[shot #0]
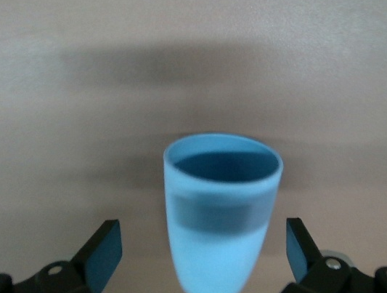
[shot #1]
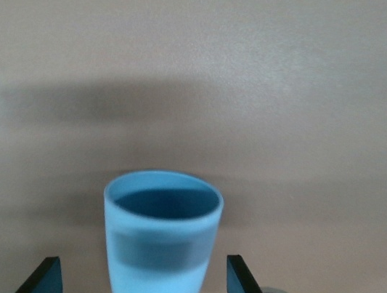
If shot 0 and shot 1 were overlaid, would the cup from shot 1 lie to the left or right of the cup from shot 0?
Left.
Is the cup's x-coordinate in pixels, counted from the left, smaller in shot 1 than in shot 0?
Yes.
